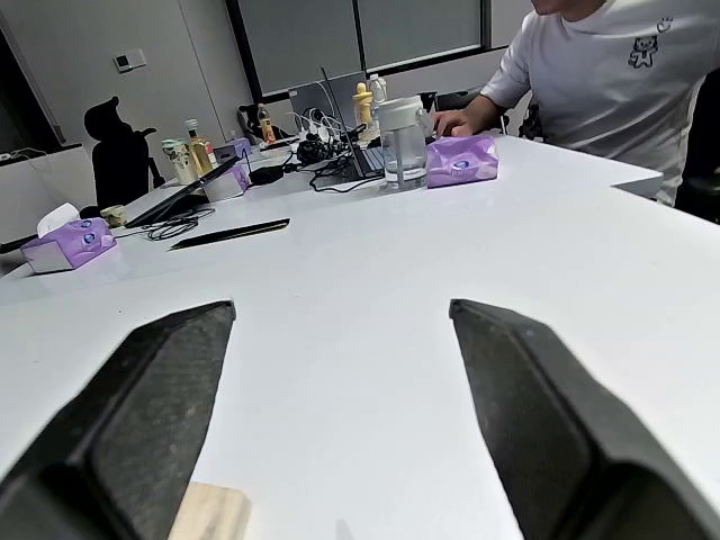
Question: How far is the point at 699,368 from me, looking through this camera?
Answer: 20.3 centimeters.

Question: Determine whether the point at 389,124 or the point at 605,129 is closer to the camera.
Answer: The point at 389,124.

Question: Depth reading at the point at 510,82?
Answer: 94.2 centimeters.

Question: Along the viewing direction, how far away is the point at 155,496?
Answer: 6.2 centimeters.

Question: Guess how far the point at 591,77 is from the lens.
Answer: 78.2 centimeters.

